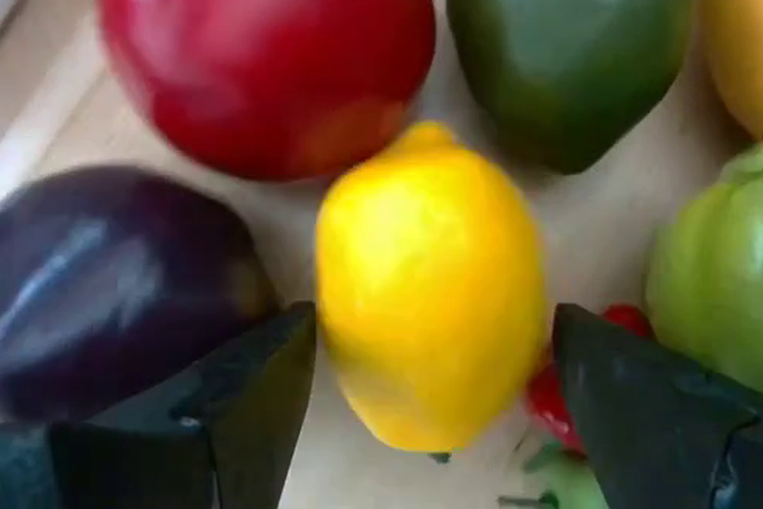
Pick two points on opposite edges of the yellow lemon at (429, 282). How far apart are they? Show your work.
Actual span ≈ 6.6 cm
Edge pixels: (394, 141), (470, 444)
Span in pixels = √((470 − 394)² + (444 − 141)²) = 312 px
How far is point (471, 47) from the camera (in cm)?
10.8
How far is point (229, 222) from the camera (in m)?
0.108
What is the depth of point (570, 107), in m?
0.102
